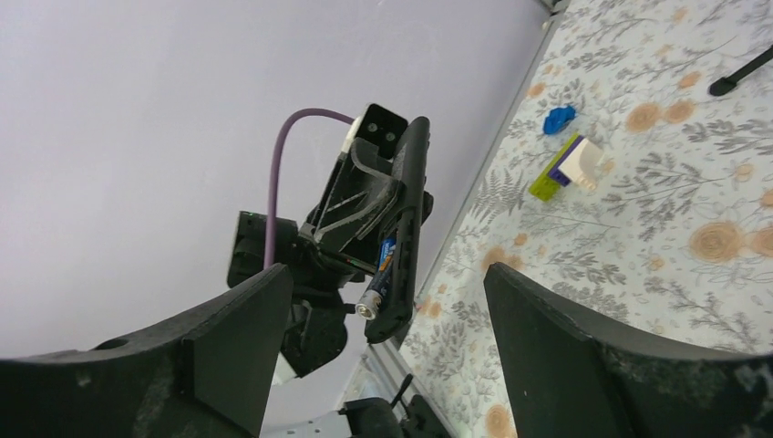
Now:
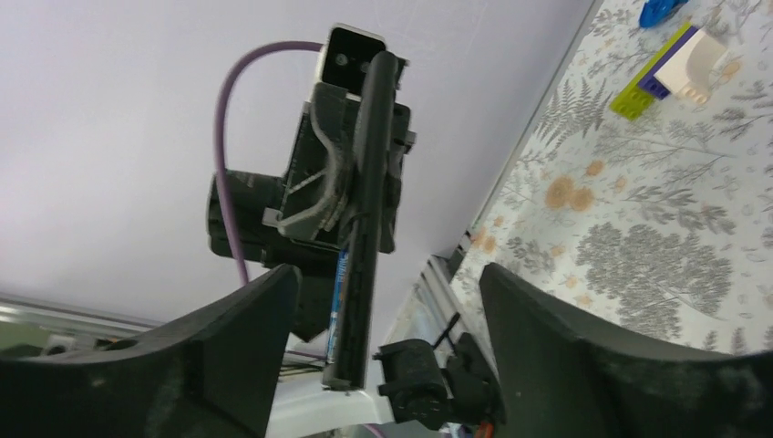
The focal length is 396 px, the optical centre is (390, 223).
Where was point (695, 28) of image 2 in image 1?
[582, 137]
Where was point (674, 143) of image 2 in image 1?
[577, 218]
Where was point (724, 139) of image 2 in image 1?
[610, 215]
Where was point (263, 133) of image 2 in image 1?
[226, 206]
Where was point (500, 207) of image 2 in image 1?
[443, 276]
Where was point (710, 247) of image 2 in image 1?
[611, 295]
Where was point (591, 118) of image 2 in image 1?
[514, 200]
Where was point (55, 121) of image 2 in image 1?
[6, 186]
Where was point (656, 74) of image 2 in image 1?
[559, 167]
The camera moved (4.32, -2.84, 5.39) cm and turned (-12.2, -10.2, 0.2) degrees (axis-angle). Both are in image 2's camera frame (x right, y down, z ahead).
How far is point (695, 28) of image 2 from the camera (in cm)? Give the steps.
Match in image 1: (582, 137)
Lens distortion: small
Without the rotation = (582, 137) rotated by (12.2, 10.2, -0.2) degrees = (699, 25)
Shift in x = 699 - 695 = 4 px, too small to triangulate
Estimated depth ≈ 35.3 cm
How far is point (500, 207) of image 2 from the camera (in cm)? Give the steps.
Match in image 1: (443, 276)
Lens distortion: small
Without the rotation = (443, 276) rotated by (12.2, 10.2, -0.2) degrees = (517, 191)
Shift in x = 517 - 500 = 17 px
Pixels from centre = 517 - 390 = 127 px
Depth = (focal length · move right - pixels from centre · move ahead) / shift = (396 · 4.32 - 127 · 5.39) / 17 = (1710.72 - 684.53) / 17 = 1026.19 / 17 = 60.4 cm
